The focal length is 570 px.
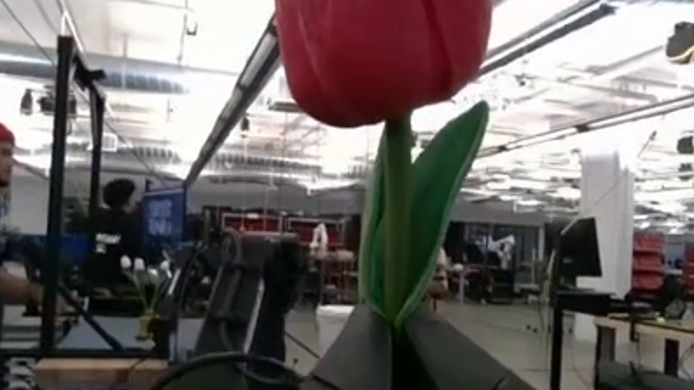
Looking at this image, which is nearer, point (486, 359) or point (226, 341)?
point (486, 359)

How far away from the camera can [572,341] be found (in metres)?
4.74

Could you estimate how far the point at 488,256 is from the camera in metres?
5.67

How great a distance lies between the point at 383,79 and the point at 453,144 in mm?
19

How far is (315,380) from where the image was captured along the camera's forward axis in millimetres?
72

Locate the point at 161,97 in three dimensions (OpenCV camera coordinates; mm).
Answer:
(-1719, -902, 5264)

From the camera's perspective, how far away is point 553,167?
219.59 inches

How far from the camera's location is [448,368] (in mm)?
75

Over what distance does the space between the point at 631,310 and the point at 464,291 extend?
2049 millimetres

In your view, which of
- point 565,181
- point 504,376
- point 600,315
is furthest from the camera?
point 565,181

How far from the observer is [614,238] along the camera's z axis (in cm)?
380.6

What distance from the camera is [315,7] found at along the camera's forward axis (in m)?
0.09

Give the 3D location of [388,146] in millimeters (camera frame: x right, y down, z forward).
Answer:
(7, -8, 99)

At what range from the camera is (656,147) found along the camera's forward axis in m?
5.07

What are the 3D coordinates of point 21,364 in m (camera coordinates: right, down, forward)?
(-1.070, 0.556, 1.782)

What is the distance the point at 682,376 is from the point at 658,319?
0.37 m

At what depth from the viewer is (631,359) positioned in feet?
12.31

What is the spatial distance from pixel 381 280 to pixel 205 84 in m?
5.46

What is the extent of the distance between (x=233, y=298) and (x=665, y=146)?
5395 millimetres

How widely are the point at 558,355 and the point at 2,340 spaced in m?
4.07

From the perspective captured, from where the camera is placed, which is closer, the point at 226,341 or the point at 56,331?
the point at 226,341

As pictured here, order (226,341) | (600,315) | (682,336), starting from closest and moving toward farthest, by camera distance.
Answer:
(226,341) < (682,336) < (600,315)

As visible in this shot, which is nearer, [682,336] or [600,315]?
[682,336]
